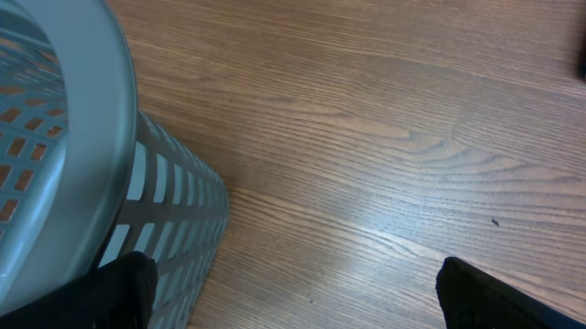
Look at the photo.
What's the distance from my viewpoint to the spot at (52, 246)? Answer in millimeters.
75 millimeters
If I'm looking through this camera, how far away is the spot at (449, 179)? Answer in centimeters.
33.8 centimeters
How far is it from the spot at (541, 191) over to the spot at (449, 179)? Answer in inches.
3.9 inches
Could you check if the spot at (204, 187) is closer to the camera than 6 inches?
no
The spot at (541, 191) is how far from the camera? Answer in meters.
0.327 meters
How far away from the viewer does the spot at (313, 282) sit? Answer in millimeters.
334 millimeters
